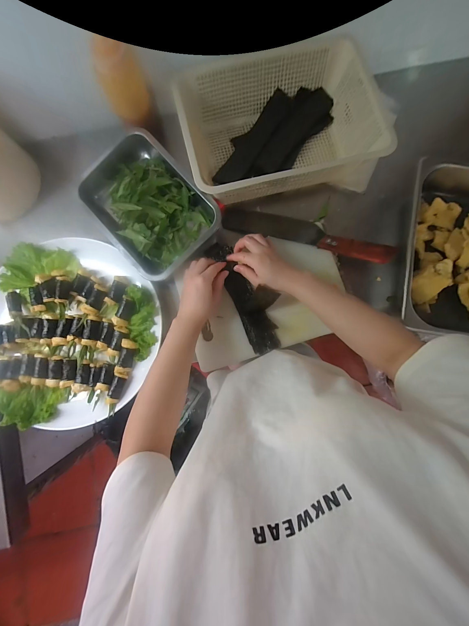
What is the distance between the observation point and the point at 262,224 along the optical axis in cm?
48.2

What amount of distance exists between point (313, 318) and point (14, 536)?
2.416 feet

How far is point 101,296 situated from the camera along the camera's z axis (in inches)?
17.90

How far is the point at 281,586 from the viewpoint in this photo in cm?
15.0

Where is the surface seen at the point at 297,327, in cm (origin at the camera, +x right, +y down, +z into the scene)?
(11.8, 2.6, 45.1)

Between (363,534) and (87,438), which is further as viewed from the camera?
(87,438)

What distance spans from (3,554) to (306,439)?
5.945 ft

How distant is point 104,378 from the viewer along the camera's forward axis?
0.44 metres

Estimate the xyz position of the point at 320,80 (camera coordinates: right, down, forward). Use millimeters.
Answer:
(169, -456, 473)

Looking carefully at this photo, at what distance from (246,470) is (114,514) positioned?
0.15 metres

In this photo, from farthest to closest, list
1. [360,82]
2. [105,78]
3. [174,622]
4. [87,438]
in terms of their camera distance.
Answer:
[87,438], [360,82], [105,78], [174,622]

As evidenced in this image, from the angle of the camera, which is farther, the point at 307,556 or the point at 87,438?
the point at 87,438

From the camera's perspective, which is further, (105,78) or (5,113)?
(5,113)

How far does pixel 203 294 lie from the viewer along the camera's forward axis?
402 mm

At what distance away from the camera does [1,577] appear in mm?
1117

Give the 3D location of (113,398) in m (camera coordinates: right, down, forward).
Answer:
(-0.216, 0.154, 0.431)

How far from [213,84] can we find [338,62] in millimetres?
235

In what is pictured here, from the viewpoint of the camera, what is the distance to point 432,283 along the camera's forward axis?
0.43 meters

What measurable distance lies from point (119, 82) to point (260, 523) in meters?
0.61

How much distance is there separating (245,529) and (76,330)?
1.411ft

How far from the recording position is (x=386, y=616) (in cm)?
12.2

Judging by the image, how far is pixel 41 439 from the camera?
612 millimetres

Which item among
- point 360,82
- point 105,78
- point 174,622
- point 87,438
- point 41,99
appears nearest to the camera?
point 174,622
